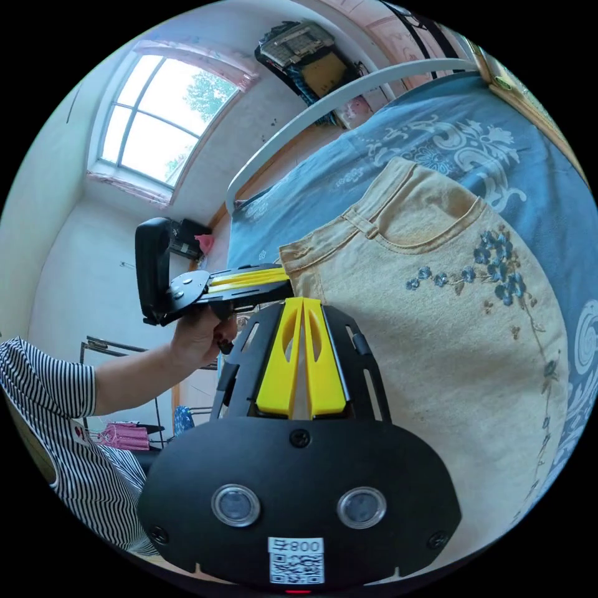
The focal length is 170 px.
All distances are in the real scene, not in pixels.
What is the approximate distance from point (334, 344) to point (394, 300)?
94mm

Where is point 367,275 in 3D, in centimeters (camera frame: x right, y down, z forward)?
(6.8, -2.9, 16.7)

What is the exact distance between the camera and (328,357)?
0.078m

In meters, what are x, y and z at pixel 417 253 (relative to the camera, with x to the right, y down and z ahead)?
(0.107, -0.046, 0.134)

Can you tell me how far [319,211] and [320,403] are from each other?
0.857 ft

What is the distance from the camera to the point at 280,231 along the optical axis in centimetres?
30.3

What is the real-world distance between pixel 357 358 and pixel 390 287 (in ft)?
0.329

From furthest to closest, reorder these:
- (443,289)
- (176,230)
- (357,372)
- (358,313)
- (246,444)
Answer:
1. (176,230)
2. (358,313)
3. (443,289)
4. (357,372)
5. (246,444)

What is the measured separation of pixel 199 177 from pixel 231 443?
122.49 inches

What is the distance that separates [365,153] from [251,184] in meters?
2.548

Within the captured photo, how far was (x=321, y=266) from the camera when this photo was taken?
20.5 cm

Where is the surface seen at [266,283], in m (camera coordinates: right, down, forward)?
(-0.034, -0.021, 0.174)

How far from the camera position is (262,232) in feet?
1.136

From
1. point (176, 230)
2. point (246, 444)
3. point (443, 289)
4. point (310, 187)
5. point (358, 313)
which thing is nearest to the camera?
point (246, 444)

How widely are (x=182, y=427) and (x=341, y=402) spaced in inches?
34.64

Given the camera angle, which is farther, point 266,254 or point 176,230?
point 176,230

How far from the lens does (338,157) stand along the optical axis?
249 mm

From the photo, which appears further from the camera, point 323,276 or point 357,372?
point 323,276

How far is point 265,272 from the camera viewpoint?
18.9 centimetres

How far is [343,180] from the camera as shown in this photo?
0.229 metres

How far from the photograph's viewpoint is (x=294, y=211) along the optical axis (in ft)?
0.947

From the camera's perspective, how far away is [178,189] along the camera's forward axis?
2050 millimetres

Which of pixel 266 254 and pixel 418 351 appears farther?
pixel 266 254
